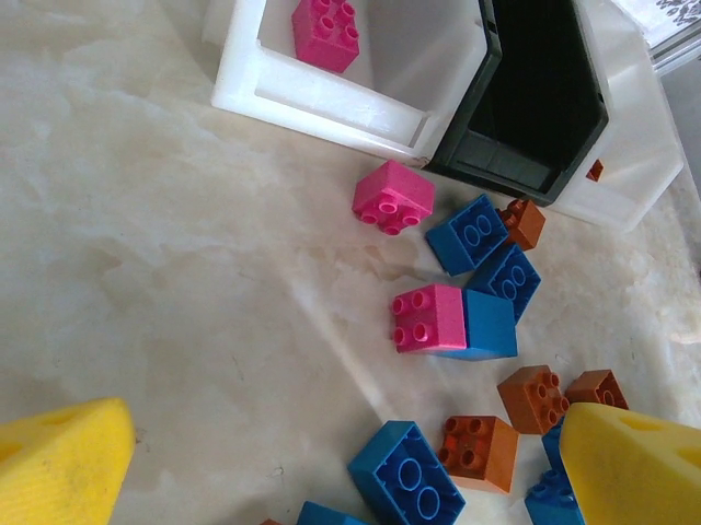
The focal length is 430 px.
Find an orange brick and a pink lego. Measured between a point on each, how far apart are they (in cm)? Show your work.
Orange brick: pixel (478, 453), depth ≈ 20.9 cm
Pink lego: pixel (392, 199), depth ≈ 22.1 cm
Offset across the image ≈ 13.2 cm
Depth offset = 22.1 − 20.9 = 1.2 cm
Distance = √(offset across the image² + depth offset²) = √(13.2² + 1.2²) = 13.3 cm
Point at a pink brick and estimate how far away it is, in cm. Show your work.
Location: (324, 30)
Opposite edges: (295, 36), (358, 36)
Span in the image = 358 − 295 = 63 px
Physical span ≈ 3.6 cm
Depth = focal length × physical span ÷ span in the image = 430 × 3.6 ÷ 63 = 24.6 cm
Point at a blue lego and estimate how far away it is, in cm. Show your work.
Location: (402, 481)
Opposite edges: (368, 505), (438, 461)
Span in the image = √((438 − 368)² + (505 − 461)²) = 83 px
Physical span ≈ 3.7 cm
Depth = focal length × physical span ÷ span in the image = 430 × 3.7 ÷ 83 = 19.2 cm
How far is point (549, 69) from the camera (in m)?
0.307
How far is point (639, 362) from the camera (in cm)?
37.7
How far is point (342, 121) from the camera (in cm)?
20.8
